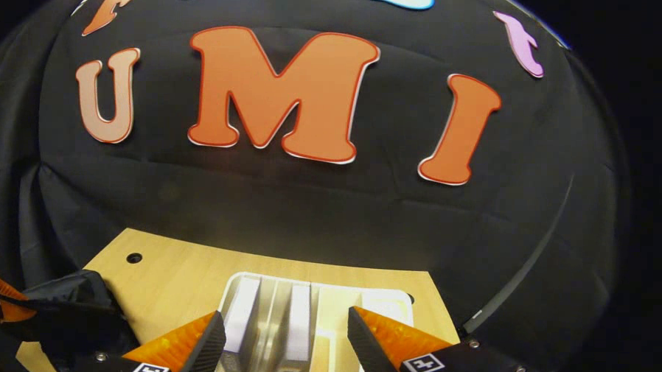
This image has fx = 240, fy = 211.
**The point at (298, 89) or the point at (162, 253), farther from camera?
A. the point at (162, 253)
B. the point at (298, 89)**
A

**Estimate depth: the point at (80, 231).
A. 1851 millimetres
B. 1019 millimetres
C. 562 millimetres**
C

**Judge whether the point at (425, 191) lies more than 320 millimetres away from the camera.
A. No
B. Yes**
B

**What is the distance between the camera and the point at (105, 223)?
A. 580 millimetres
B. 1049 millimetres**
A

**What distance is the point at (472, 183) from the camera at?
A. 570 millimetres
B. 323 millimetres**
A

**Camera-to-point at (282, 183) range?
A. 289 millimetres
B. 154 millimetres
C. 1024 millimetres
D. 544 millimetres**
D

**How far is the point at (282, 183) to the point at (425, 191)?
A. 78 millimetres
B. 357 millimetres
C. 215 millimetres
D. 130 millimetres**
B

